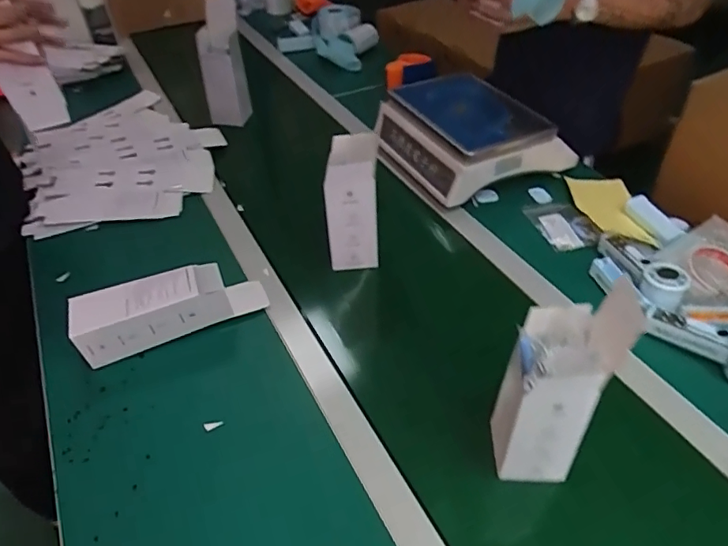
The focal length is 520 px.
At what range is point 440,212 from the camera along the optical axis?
0.90m

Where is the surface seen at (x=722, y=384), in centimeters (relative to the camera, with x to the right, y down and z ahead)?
(44.5, 13.9, 65.2)

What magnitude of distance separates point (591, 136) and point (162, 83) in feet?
3.49

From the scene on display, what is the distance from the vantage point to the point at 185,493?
0.59 meters

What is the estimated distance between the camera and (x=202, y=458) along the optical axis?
1.984 ft

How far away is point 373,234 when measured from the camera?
2.569ft

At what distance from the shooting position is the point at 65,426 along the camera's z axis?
0.62 meters

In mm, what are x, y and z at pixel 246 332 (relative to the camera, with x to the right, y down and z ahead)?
(-161, 82, 719)

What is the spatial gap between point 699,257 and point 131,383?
32.11 inches

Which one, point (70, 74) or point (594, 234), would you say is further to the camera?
point (70, 74)

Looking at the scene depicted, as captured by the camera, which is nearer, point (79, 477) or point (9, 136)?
point (79, 477)

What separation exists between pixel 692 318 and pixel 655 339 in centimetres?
5.0

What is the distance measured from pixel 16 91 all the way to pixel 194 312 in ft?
1.30

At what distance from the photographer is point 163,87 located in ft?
4.41

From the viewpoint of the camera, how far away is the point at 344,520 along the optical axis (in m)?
0.65

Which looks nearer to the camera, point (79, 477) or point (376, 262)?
point (79, 477)

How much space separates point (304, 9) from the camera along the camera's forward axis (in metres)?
1.56

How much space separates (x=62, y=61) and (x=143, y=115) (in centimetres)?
34.5

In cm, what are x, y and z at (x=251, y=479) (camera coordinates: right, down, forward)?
(-13.1, 24.0, 60.9)

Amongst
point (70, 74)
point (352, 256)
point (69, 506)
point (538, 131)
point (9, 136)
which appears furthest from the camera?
point (70, 74)

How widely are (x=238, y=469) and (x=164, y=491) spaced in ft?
0.27

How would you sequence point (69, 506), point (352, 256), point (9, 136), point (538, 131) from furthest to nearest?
point (9, 136) → point (538, 131) → point (352, 256) → point (69, 506)

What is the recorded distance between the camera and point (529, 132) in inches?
35.71
